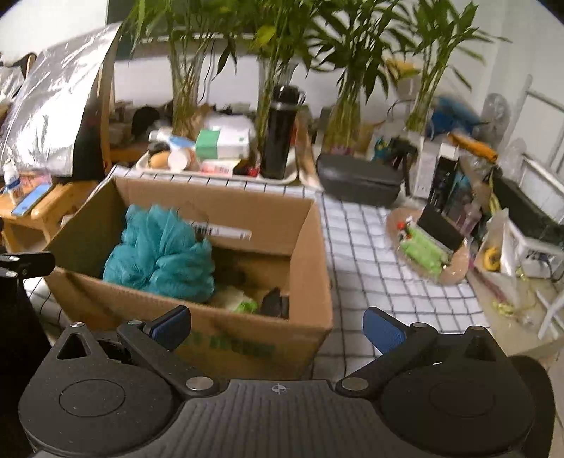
range to the shallow pale tray near (453, 274): 47.4 centimetres.
required jaw opening for the tall black flask near (286, 97): 5.9 centimetres.
measured distance the white tray near (141, 164) to the shallow pale tray near (453, 274): 81.0 centimetres.
